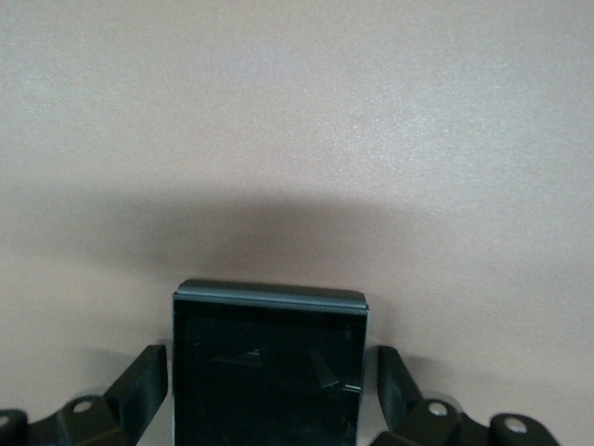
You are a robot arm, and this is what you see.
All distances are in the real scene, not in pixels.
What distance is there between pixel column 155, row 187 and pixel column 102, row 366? roughly 8.3 centimeters
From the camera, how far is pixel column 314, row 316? roughly 13.0 centimeters
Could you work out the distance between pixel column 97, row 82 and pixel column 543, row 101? roughly 17.1 centimeters
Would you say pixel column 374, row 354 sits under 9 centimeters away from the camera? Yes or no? no
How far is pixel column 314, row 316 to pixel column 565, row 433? roughly 11.3 centimeters
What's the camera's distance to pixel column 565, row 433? roughly 14.2 centimeters
